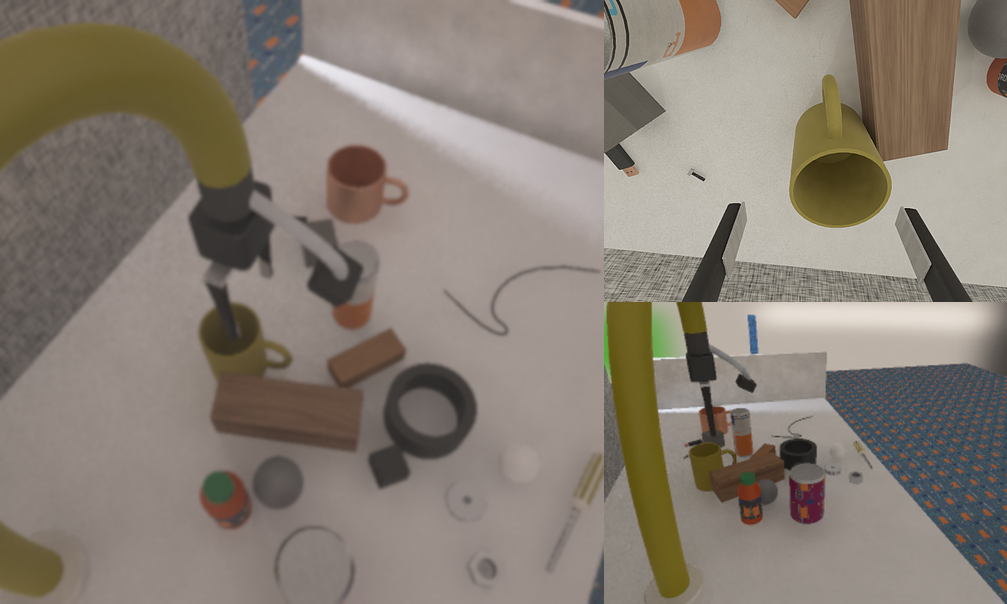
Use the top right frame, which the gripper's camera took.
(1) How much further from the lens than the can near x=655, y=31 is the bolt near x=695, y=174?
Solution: Around 161 millimetres.
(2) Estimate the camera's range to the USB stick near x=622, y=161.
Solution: Around 258 millimetres.
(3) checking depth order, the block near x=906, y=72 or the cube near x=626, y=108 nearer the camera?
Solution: The block.
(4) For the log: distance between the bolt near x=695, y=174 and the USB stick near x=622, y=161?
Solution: Around 78 millimetres.
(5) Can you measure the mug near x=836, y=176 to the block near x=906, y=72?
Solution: Around 119 millimetres.
